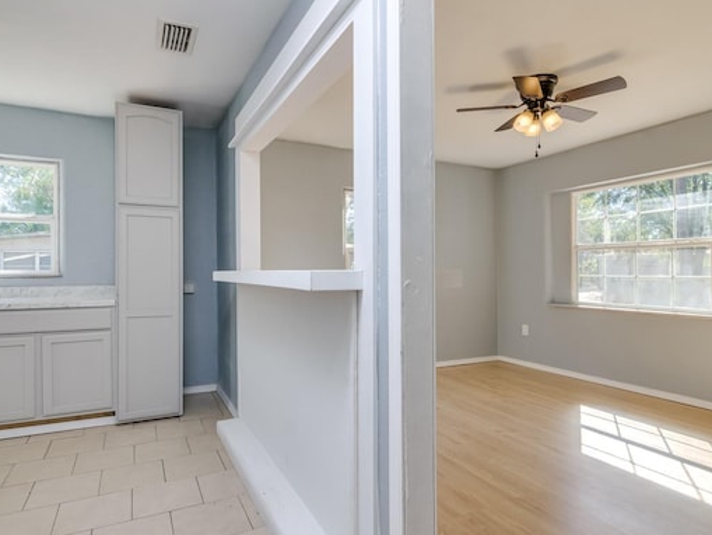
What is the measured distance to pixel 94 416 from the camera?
124 inches

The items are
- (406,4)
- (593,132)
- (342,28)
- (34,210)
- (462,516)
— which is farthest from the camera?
(593,132)

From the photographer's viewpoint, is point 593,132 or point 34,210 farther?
point 593,132

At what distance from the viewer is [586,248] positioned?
15.7 feet

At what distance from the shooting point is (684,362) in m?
3.81

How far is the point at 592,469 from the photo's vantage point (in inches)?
98.6

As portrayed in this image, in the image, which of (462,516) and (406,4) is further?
(462,516)

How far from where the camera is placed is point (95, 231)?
3576 mm

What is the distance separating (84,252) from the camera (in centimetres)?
354

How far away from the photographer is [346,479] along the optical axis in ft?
4.73

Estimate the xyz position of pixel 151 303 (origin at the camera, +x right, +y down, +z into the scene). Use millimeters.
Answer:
(-1588, 277, 3252)

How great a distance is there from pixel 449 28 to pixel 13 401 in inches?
145

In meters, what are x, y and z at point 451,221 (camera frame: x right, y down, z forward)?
(1.19, -0.57, 5.37)

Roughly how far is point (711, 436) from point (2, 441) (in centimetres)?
486

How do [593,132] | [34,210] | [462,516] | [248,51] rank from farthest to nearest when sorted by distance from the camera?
[593,132], [34,210], [248,51], [462,516]

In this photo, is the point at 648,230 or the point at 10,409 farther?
the point at 648,230

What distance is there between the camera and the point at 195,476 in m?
2.34

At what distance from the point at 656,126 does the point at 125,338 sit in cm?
494

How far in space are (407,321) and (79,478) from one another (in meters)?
2.25

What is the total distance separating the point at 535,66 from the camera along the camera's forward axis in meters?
2.75

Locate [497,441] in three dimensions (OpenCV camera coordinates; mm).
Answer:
(948, 1172, 2896)

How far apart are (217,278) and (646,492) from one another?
2.69 metres

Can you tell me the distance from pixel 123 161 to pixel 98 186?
63 centimetres
